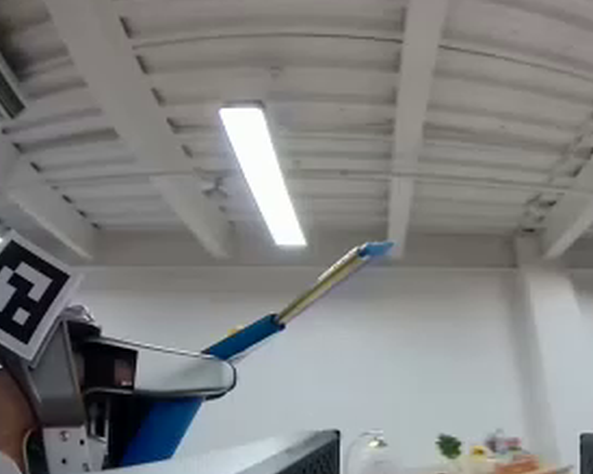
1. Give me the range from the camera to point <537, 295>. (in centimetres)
Around 240.2 centimetres.
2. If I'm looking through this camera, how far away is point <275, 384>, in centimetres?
Around 292.2 centimetres.
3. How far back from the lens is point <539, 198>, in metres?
Around 2.371 metres.
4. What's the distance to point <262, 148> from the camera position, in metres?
Around 1.665 metres.
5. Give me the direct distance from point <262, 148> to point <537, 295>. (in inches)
Around 103.1 inches.
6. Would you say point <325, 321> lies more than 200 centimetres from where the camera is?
Yes.
